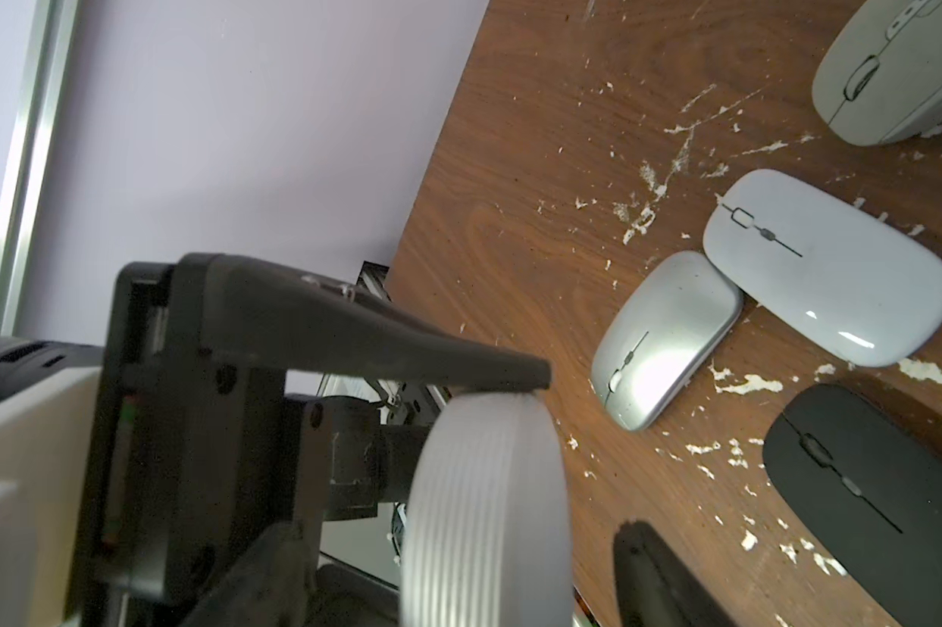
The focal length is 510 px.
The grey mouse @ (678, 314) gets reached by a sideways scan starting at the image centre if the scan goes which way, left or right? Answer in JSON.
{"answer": "right"}
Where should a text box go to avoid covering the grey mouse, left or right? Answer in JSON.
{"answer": "left"}
